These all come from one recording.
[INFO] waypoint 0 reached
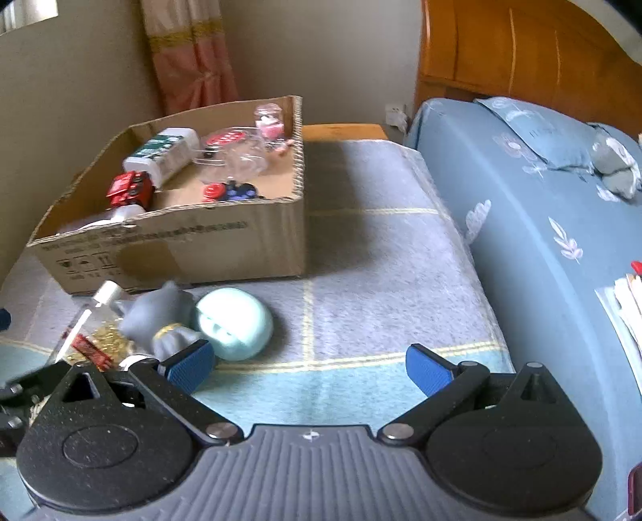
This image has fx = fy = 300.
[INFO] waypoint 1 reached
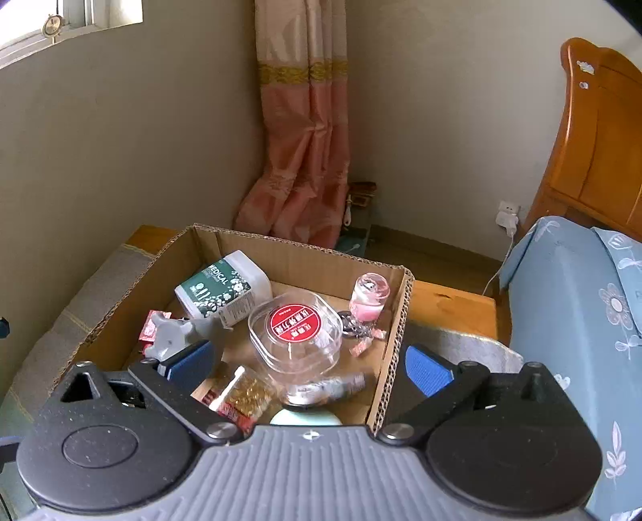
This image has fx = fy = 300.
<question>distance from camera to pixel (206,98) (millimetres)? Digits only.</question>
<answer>564</answer>
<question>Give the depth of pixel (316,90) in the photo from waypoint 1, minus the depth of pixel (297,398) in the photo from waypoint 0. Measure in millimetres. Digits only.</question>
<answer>466</answer>
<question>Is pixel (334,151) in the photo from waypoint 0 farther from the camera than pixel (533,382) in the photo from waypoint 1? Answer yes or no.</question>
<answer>Yes</answer>
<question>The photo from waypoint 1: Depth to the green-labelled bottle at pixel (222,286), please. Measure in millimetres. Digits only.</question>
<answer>278</answer>
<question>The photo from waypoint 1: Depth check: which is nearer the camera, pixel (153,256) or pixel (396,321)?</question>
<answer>pixel (396,321)</answer>
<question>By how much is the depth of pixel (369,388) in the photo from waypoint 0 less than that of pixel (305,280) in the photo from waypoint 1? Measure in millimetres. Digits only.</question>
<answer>141</answer>
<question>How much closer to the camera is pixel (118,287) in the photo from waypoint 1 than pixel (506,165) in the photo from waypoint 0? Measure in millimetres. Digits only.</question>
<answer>224</answer>
